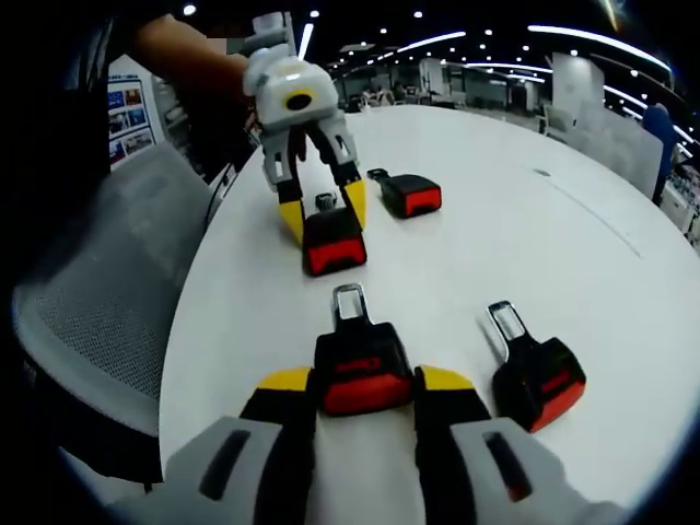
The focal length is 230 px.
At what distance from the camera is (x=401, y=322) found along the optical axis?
0.15 m

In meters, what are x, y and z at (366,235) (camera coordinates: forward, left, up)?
(0.224, -0.009, 0.032)

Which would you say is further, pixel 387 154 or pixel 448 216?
pixel 387 154

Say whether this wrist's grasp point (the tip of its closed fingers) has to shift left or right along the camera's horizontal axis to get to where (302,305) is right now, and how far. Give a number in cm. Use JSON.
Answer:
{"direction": "left", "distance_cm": 4.6}

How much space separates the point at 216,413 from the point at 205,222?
337 millimetres

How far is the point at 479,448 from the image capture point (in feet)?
0.14

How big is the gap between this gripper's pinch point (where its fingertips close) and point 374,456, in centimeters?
5.1

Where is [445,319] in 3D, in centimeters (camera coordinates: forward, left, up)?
(14.3, -5.8, -3.4)

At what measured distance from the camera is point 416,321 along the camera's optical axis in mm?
147

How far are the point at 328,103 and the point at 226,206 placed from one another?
11.30 inches

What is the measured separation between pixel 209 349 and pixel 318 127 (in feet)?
0.76

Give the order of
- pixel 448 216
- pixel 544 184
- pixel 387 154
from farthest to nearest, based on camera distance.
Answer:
pixel 387 154 > pixel 544 184 > pixel 448 216

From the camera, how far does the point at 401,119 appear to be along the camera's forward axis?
798mm

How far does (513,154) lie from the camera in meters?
0.40

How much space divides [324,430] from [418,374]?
60 millimetres

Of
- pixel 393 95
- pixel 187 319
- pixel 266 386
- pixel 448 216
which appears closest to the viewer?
pixel 266 386

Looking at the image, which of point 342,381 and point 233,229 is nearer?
point 342,381

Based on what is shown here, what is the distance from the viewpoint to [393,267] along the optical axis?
0.611 ft

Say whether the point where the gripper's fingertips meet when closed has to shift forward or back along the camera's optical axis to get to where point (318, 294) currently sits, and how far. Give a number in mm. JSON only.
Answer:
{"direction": "forward", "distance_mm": 51}

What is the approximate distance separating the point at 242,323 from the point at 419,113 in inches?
48.32

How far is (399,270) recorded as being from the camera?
7.20 inches

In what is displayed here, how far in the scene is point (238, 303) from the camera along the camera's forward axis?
182 millimetres

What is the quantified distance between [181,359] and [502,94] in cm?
676.4

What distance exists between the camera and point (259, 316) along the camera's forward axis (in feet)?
0.55

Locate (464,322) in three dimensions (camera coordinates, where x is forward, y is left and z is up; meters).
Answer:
(0.139, -0.071, -0.036)

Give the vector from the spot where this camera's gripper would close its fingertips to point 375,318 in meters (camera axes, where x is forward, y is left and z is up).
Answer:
(0.028, -0.008, 0.028)

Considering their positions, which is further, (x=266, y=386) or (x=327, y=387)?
(x=327, y=387)
